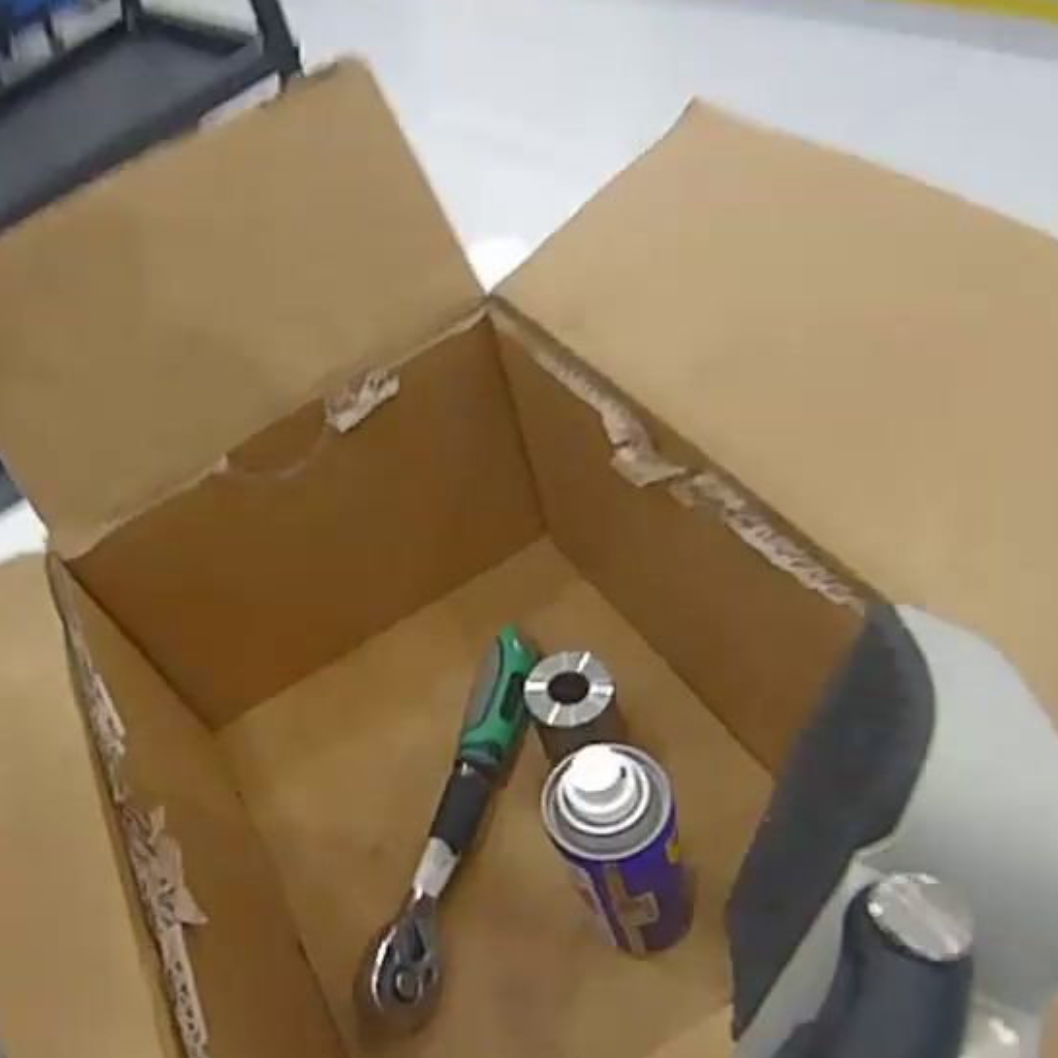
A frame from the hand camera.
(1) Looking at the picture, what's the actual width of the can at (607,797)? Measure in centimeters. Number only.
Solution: 3.6
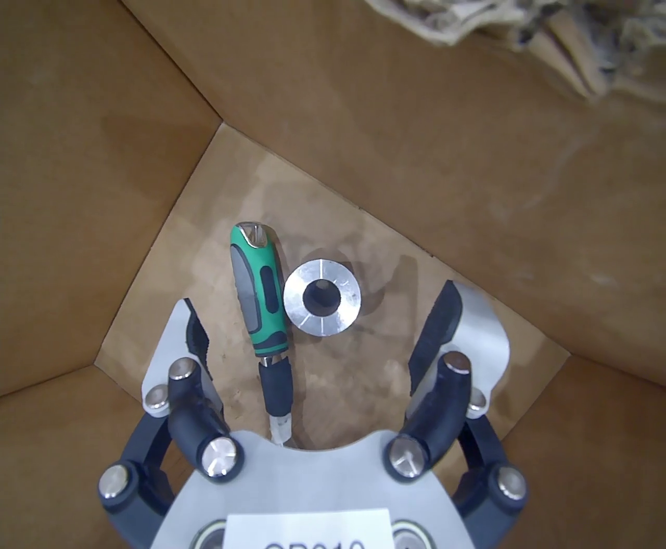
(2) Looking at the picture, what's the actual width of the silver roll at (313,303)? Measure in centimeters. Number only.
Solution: 3.9
